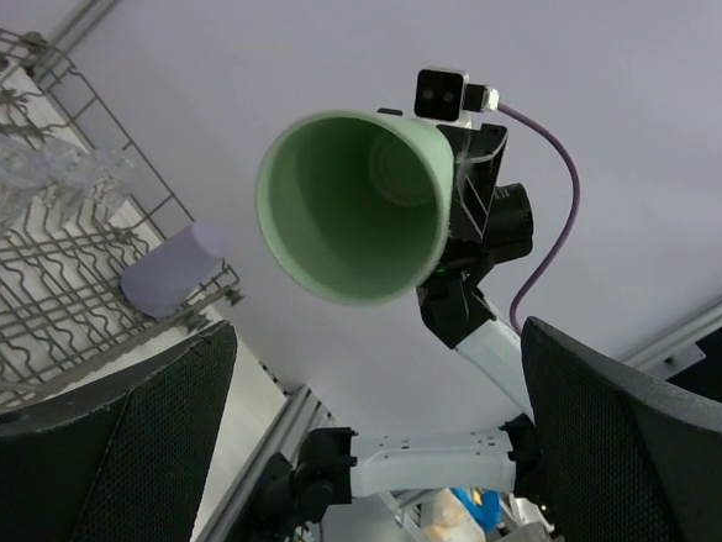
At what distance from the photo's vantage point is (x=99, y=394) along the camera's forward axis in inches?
3.59

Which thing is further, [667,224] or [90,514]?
[667,224]

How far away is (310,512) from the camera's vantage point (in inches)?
22.09

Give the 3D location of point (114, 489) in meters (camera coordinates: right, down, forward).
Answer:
(-0.042, 0.038, 0.084)

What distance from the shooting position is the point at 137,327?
640mm

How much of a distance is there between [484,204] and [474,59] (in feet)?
1.581

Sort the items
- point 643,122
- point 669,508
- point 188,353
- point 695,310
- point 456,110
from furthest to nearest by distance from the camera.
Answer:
1. point 695,310
2. point 643,122
3. point 456,110
4. point 188,353
5. point 669,508

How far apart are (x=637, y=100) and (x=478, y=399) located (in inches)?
22.00

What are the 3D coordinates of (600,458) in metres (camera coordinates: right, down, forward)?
(0.047, 0.037, 0.092)

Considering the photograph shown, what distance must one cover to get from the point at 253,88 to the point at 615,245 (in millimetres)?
650

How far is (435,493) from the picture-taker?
0.988m

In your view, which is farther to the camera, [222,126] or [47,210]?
[222,126]

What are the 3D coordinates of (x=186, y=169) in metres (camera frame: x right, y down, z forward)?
(-0.303, -0.177, 0.852)

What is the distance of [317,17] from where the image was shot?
766 mm

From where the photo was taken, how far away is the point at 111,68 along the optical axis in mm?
832

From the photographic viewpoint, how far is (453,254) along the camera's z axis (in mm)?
456

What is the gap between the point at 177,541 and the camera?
0.108 meters

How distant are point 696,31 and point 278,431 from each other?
0.862m

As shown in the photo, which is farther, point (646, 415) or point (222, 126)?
point (222, 126)

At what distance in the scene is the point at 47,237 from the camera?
1.995ft

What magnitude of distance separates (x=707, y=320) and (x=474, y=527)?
1.946 feet

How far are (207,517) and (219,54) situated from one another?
0.688 m

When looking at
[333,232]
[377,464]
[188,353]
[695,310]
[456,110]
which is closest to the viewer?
[188,353]
